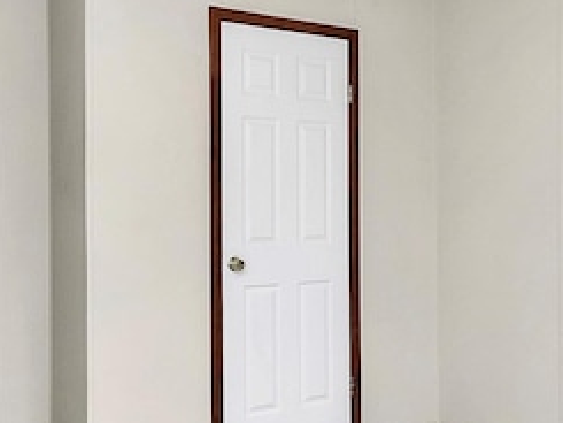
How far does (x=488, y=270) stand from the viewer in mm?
4043

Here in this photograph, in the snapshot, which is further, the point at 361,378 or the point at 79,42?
the point at 361,378

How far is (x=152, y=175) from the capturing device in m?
3.41

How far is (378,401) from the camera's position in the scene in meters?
4.13

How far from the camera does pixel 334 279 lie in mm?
3980

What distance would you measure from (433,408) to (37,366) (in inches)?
81.9

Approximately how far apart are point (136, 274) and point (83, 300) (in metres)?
0.24

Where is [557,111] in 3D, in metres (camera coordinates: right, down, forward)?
(1.28, -0.46, 3.68)

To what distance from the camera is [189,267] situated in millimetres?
3505

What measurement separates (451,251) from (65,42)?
87.4 inches

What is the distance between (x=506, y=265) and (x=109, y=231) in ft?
6.39

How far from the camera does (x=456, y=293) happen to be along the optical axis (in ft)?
13.9

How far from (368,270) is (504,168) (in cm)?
85

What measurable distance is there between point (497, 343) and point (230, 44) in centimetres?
197

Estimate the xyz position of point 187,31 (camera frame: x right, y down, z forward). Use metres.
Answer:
(-0.41, -0.79, 3.49)

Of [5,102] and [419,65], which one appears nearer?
[5,102]

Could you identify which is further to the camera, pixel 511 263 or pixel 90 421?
pixel 511 263

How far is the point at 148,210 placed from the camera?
339cm

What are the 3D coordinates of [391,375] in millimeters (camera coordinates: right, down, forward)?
(579, 863, 4178)

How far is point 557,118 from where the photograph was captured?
12.1ft

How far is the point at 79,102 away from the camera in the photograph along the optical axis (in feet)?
10.9
